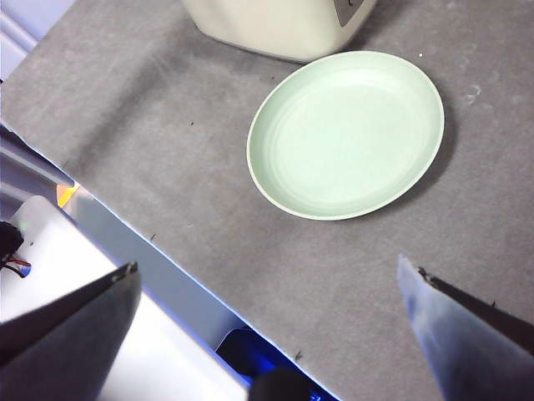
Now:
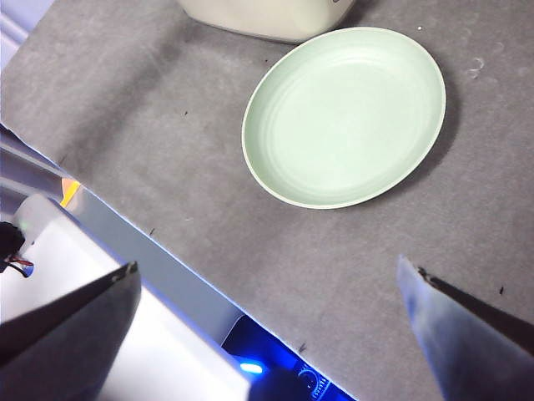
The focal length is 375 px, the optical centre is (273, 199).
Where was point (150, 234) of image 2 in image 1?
[151, 239]
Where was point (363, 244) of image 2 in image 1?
[361, 256]
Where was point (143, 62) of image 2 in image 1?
[152, 73]
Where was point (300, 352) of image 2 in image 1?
[296, 359]
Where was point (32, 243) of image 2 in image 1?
[31, 244]
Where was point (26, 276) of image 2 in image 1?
[22, 276]
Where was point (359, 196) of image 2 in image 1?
[359, 209]
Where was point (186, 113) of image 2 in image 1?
[192, 123]
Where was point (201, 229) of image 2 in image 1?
[202, 236]
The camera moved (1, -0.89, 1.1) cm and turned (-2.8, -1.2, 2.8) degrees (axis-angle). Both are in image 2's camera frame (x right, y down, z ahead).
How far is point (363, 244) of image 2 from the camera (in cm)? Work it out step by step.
Same point in image 1: (361, 256)
Lens distortion: small
With the camera's turn undone = (361, 256) rotated by (2.8, 1.2, -2.8) degrees = (371, 233)
Shift in y = 233 − 244 = -11 px
Pixels from centre = 233 − 199 = 34 px
Depth = (focal length × move down − pixels from centre × move ahead) / shift = (375 × (-0.89) − 34 × 1.1) / (-11) = (-333.75 − 37.4) / (-11) = -371.15 / (-11) = 33.7 cm
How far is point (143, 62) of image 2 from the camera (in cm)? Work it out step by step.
Same point in image 1: (152, 73)
Lens distortion: small
With the camera's turn undone = (152, 73) rotated by (2.8, 1.2, -2.8) degrees = (152, 59)
Shift in x = 152 − 143 = 9 px, too small to triangulate
Depth ≈ 55.1 cm
